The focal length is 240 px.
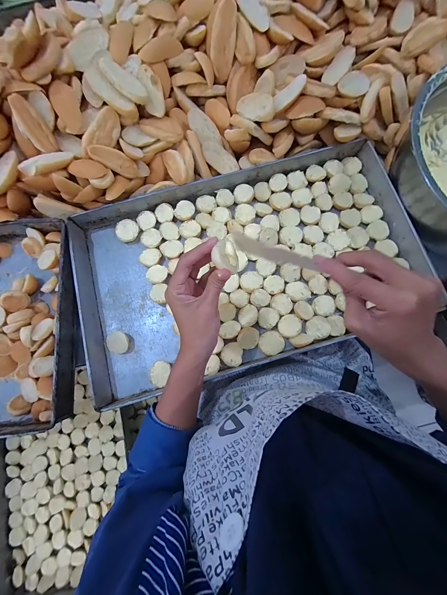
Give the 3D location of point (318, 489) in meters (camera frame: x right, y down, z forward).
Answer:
(0.067, 0.137, 0.169)

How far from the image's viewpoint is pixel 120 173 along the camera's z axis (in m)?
0.437

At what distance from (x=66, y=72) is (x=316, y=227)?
51.6 centimetres

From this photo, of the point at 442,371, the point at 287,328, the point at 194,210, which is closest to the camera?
the point at 442,371

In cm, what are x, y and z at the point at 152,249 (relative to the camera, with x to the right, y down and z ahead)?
(-14.1, -9.7, 47.6)

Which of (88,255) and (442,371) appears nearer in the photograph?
(442,371)

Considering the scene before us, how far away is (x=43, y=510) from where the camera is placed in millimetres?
647

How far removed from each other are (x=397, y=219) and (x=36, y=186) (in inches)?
26.35

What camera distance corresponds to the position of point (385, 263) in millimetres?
220

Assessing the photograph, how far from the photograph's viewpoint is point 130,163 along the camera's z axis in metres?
0.437

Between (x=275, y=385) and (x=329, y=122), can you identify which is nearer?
(x=275, y=385)

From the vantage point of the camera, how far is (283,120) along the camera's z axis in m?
0.450

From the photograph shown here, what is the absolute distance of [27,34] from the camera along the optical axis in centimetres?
34.6

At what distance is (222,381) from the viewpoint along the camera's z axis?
457 millimetres

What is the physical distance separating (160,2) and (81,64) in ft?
0.596

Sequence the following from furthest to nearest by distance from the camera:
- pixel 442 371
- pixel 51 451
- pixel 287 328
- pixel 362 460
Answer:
pixel 51 451
pixel 287 328
pixel 442 371
pixel 362 460

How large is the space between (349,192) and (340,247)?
127 millimetres

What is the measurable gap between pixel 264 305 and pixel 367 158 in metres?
0.367

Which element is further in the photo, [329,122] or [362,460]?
[329,122]

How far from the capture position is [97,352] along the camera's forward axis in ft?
1.400

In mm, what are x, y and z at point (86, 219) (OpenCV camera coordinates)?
(-270, -154, 471)

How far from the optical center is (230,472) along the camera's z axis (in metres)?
0.209

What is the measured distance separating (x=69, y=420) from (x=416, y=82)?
1.143 metres
